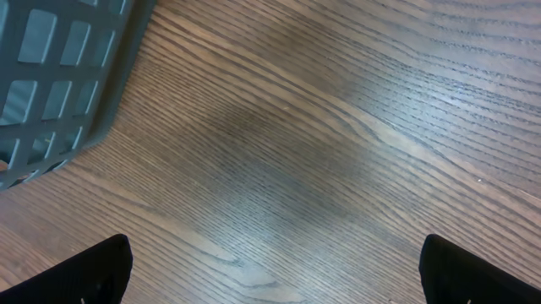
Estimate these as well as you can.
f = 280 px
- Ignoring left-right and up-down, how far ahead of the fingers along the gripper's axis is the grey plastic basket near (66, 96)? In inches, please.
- 4.0 in forward.
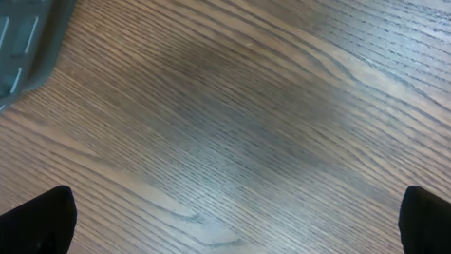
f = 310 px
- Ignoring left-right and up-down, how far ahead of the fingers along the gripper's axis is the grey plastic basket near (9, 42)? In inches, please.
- 4.0 in forward.
